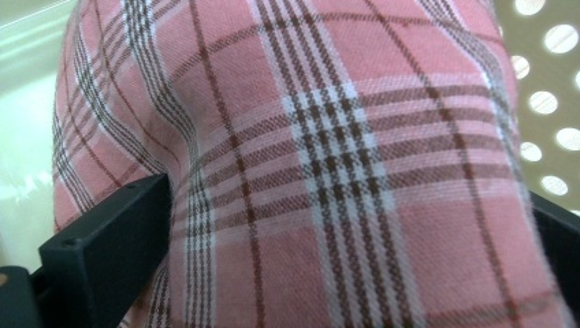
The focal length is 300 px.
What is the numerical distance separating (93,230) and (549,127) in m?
0.14

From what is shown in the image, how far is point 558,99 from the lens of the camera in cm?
9.6

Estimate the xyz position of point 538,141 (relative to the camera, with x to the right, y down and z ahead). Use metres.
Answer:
(0.091, -0.008, 0.108)

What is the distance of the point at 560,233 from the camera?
0.07m

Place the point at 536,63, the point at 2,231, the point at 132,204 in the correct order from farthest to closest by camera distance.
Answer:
the point at 2,231 → the point at 536,63 → the point at 132,204

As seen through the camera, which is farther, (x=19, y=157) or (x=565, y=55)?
(x=19, y=157)

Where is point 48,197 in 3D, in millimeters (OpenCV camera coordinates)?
(-101, 14, 123)

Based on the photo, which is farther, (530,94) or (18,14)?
(18,14)

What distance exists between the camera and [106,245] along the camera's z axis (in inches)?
2.45

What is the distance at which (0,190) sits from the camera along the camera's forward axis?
0.12 m

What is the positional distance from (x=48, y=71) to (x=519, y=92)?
0.19 m

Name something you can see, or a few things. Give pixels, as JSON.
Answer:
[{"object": "plaid cloth", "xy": [328, 178]}]

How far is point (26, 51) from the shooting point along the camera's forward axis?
0.432ft

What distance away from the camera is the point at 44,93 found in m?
0.13

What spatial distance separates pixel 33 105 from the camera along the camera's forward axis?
0.13m

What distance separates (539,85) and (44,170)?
19.2 centimetres

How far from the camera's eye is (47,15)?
13.4 centimetres
